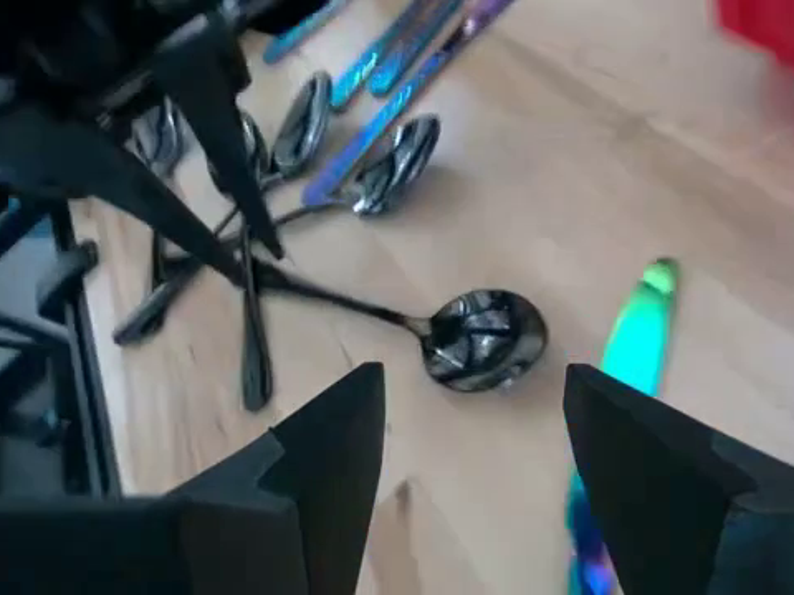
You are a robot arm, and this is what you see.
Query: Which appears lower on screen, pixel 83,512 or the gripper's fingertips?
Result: pixel 83,512
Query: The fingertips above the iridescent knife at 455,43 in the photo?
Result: no
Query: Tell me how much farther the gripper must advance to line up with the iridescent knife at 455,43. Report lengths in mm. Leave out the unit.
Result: 248
